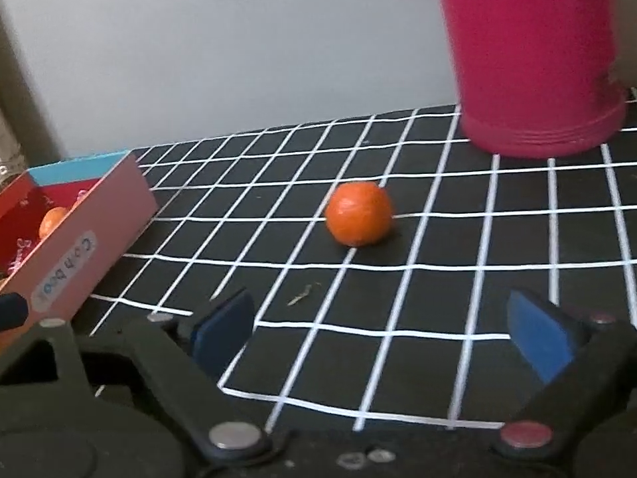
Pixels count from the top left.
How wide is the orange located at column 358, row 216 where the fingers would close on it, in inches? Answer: About 1.6 inches across.
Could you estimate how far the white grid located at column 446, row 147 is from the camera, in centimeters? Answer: Roughly 37.2 centimeters from the viewpoint.
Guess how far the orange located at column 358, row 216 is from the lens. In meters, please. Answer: Maybe 0.278 meters.
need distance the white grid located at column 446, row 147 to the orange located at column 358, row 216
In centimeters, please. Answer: roughly 12.2 centimeters
